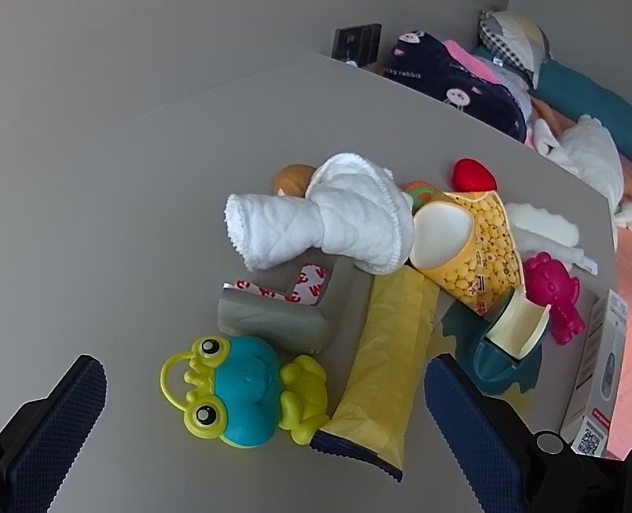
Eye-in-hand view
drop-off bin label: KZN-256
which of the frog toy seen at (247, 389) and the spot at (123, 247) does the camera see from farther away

the spot at (123, 247)

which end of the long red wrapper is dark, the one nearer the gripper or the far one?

wrapper is yellow, not red; dark end is nearer the gripper

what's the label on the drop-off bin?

KZN-256

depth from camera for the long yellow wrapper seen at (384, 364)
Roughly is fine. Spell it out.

nineteen centimetres

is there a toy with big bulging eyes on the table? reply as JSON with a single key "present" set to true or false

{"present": true}

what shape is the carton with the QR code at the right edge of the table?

It's a long rectangular box.

